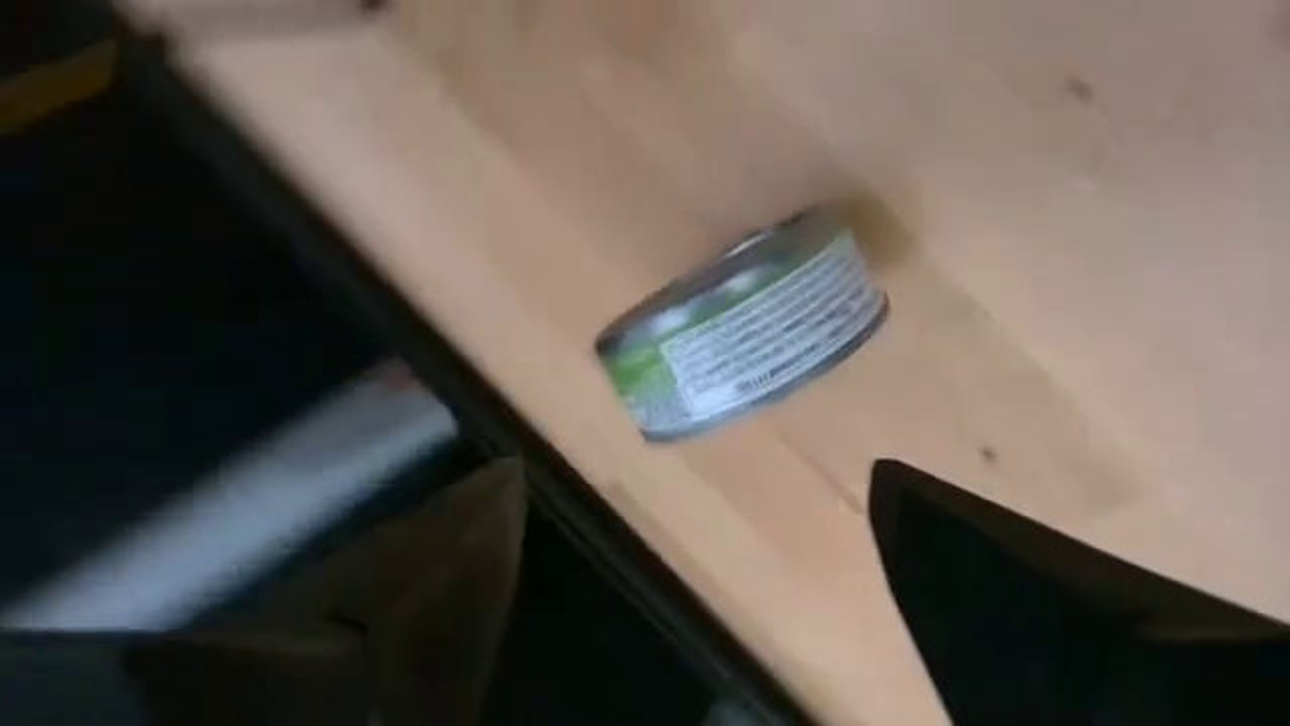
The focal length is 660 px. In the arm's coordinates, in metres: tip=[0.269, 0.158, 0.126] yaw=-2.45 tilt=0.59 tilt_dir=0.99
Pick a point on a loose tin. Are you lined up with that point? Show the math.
Loose tin: pixel (746, 321)
Spot straight below the gripper: (861, 309)
Offset right in the image ≈ -0.025 m
Offset up in the image ≈ -0.002 m
Image right, in the arm's axes = (cos(yaw), sin(yaw)) = (cos(-2.45), sin(-2.45)) = (-0.770, -0.638)
Image up, in the arm's axes = (-sin(yaw), cos(yaw)) = (0.638, -0.770)
Move = offset right · image right + offset up · image up = -0.025 · (-0.770, -0.638) + (-0.002) · (0.638, -0.770) = (0.018, 0.017) m
Goal = tip + move = (0.269, 0.158) + (0.018, 0.017) = (0.287, 0.175) m
Distance to move = √(0.018² + 0.017²) = 0.025 m
Lined up (within 0.02 m)? 0.025 ≥ 0.02, so no
